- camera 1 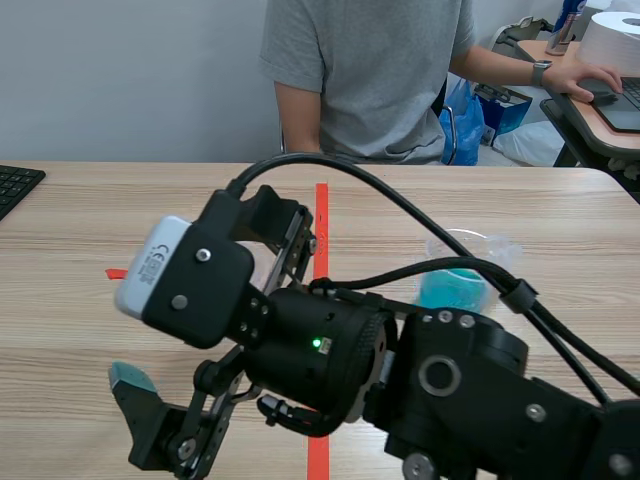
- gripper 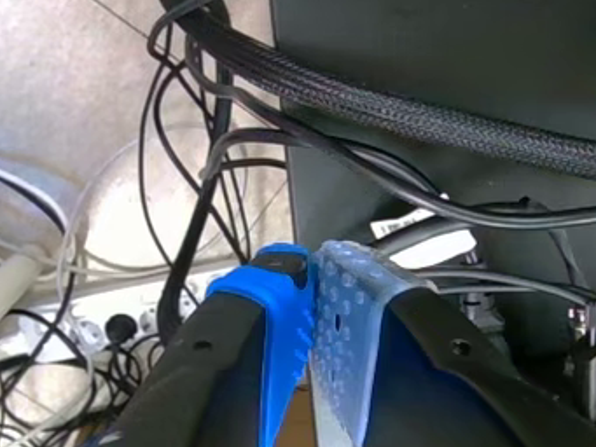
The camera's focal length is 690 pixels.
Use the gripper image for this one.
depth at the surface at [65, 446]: 33 inches
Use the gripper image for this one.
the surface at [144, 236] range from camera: 32 inches
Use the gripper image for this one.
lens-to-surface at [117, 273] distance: 32 inches
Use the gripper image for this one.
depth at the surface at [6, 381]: 32 inches
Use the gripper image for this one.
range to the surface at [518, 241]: 12 inches
